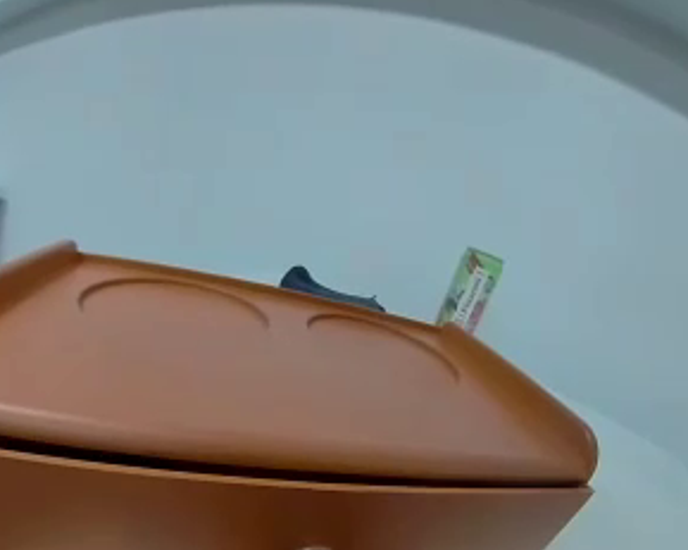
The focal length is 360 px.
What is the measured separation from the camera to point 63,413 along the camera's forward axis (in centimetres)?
7.0

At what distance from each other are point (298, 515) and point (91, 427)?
6.0 centimetres

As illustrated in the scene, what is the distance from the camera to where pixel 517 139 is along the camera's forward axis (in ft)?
2.216

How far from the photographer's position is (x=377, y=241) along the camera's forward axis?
0.767m

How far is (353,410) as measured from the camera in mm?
107

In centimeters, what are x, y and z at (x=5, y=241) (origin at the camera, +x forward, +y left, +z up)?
(126.7, 145.6, 26.3)

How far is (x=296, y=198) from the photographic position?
0.822 metres

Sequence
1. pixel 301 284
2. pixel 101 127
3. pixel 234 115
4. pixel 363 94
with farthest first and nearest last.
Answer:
1. pixel 101 127
2. pixel 234 115
3. pixel 363 94
4. pixel 301 284

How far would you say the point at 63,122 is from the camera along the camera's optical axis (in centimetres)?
108.4

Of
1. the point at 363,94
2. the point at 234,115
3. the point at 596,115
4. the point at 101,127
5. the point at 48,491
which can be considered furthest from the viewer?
the point at 101,127

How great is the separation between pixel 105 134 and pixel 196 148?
0.384 metres

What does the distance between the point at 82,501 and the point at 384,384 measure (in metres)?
0.105

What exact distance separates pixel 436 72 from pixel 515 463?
0.780 meters

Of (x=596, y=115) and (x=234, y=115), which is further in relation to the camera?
(x=234, y=115)

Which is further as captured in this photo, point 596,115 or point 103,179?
point 103,179

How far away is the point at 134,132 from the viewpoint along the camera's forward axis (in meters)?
0.972

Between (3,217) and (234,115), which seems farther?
(3,217)

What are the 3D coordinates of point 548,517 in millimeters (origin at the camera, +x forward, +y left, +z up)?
(109, -84, -89)

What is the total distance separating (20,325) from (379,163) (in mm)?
727

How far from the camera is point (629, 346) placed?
60.7cm

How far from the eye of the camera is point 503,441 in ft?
0.379

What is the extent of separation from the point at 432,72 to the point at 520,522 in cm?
79.7

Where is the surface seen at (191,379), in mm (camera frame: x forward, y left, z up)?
(99, 46, -30)
